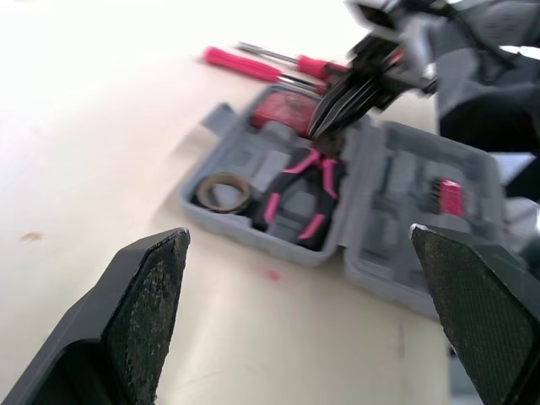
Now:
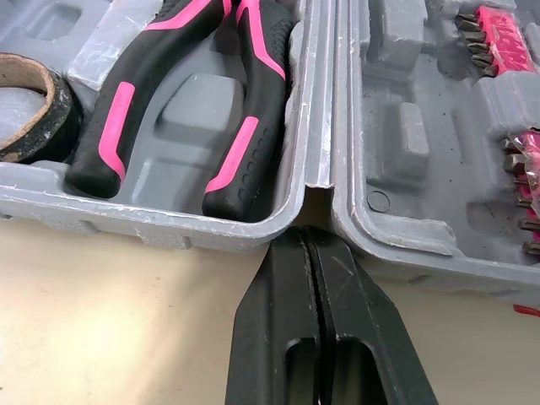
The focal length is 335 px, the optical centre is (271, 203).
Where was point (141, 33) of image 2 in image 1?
[280, 172]
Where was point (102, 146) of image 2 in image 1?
[265, 214]
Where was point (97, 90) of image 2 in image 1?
[261, 193]
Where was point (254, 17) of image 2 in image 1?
[327, 172]
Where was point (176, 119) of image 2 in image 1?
[288, 209]
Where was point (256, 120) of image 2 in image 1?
[322, 215]
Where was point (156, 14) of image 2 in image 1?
[286, 164]
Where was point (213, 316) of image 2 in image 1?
[290, 290]
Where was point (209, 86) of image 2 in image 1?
[303, 197]
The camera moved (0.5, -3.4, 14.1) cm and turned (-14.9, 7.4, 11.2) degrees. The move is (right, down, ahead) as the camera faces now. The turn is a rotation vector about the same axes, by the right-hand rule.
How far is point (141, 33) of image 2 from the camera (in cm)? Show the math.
Same point in image 1: (280, 172)
Lens distortion: small
With the camera's turn undone = (280, 172) rotated by (14.9, -7.4, -11.2) degrees = (220, 83)
Disparity in x = 220 - 141 = 79 px
Pixels from centre = 220 - 271 = -51 px
Depth = (focal length * move right - pixels from centre * move ahead) / disparity = (335 * 0.5 - (-51) * 14.1) / 79 = (167.5 - (-719.1)) / 79 = 886.6 / 79 = 11.2 cm
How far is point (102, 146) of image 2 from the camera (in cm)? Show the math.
Same point in image 1: (265, 214)
Lens distortion: small
With the camera's turn undone = (265, 214) rotated by (14.9, -7.4, -11.2) degrees = (214, 131)
Disparity in x = 214 - 102 = 112 px
Pixels from centre = 214 - 271 = -57 px
Depth = (focal length * move right - pixels from centre * move ahead) / disparity = (335 * 0.5 - (-57) * 14.1) / 112 = (167.5 - (-803.7)) / 112 = 971.2 / 112 = 8.7 cm
